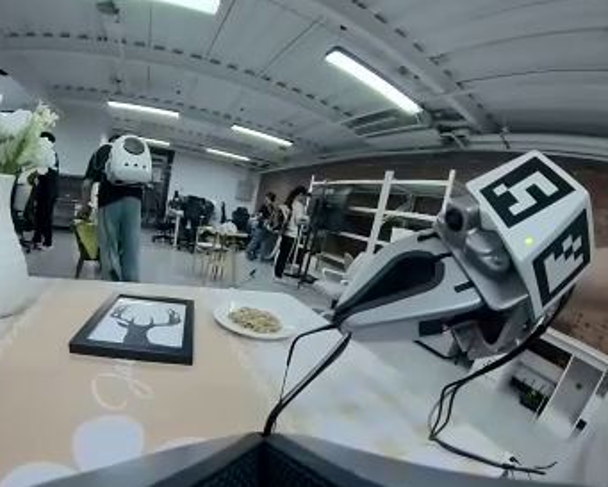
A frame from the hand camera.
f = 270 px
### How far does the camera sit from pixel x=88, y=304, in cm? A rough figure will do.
35 centimetres.

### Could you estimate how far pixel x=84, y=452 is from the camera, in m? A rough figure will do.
0.12 metres.

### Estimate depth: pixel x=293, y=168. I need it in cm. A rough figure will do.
578 centimetres.

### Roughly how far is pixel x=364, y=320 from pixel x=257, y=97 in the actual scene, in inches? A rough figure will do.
185 inches.

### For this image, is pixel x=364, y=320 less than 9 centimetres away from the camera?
No.

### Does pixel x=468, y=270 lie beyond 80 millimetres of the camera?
Yes.

